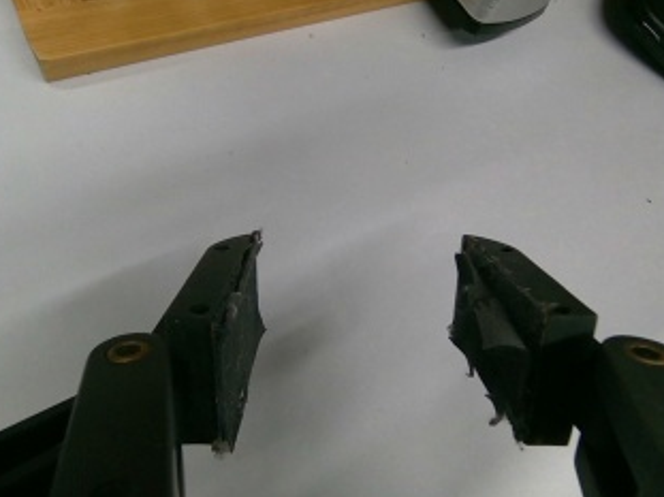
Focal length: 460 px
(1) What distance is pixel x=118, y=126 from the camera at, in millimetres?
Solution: 147mm
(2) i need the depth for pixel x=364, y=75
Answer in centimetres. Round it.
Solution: 18cm
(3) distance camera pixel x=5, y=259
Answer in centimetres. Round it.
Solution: 12cm
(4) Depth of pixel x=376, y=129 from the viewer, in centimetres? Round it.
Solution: 18cm
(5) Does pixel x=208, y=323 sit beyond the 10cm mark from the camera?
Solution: no
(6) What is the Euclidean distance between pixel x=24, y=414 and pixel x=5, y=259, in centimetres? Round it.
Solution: 4cm
